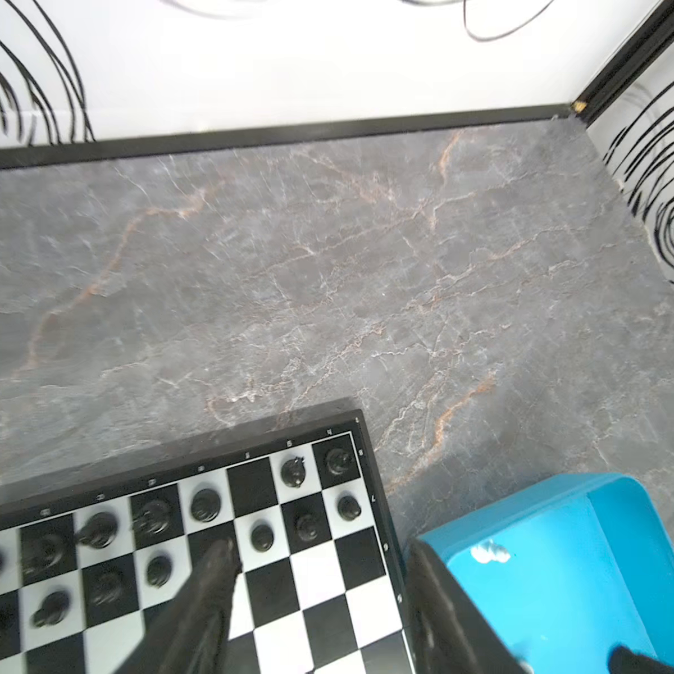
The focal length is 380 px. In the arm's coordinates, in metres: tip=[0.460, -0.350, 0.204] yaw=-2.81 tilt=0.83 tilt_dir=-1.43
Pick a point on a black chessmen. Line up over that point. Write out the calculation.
Black chessmen: pixel (98, 532)
Spot straight below the gripper: (264, 515)
Gap right in the picture ≈ -0.103 m
Gap up in the picture ≈ -0.006 m
Picture right, in the arm's axes = (cos(yaw), sin(yaw)) = (cos(-2.81), sin(-2.81)) = (-0.946, -0.326)
Picture up, in the arm's axes = (-sin(yaw), cos(yaw)) = (0.326, -0.946)
Move = gap right × picture right + gap up × picture up = -0.103 × (-0.946, -0.326) + (-0.006) × (0.326, -0.946) = (0.095, 0.039) m
New position = tip + move = (0.460, -0.350) + (0.095, 0.039) = (0.555, -0.311) m
Distance to move = √(0.095² + 0.039²) = 0.103 m
Already lined up (within 0.02 m)? 0.103 ≥ 0.02, so no
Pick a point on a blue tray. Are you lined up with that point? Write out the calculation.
Blue tray: pixel (589, 588)
Spot straight below the gripper: (264, 515)
Gap right in the picture ≈ 0.266 m
Gap up in the picture ≈ -0.058 m
Picture right, in the arm's axes = (cos(yaw), sin(yaw)) = (cos(-2.81), sin(-2.81)) = (-0.946, -0.326)
Picture up, in the arm's axes = (-sin(yaw), cos(yaw)) = (0.326, -0.946)
Move = gap right × picture right + gap up × picture up = 0.266 × (-0.946, -0.326) + (-0.058) × (0.326, -0.946) = (-0.271, -0.032) m
New position = tip + move = (0.460, -0.350) + (-0.271, -0.032) = (0.189, -0.382) m
Distance to move = √((-0.271)² + (-0.032)²) = 0.273 m
Lined up (within 0.02 m)? 0.273 ≥ 0.02, so no
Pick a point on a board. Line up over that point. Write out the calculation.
Board: pixel (319, 588)
Spot straight below the gripper: (264, 515)
Gap right in the picture ≈ 0.039 m
Gap up in the picture ≈ -0.043 m
Picture right, in the arm's axes = (cos(yaw), sin(yaw)) = (cos(-2.81), sin(-2.81)) = (-0.946, -0.326)
Picture up, in the arm's axes = (-sin(yaw), cos(yaw)) = (0.326, -0.946)
Move = gap right × picture right + gap up × picture up = 0.039 × (-0.946, -0.326) + (-0.043) × (0.326, -0.946) = (-0.051, 0.028) m
New position = tip + move = (0.460, -0.350) + (-0.051, 0.028) = (0.409, -0.322) m
Distance to move = √((-0.051)² + 0.028²) = 0.058 m
Already lined up (within 0.02 m)? 0.058 ≥ 0.02, so no
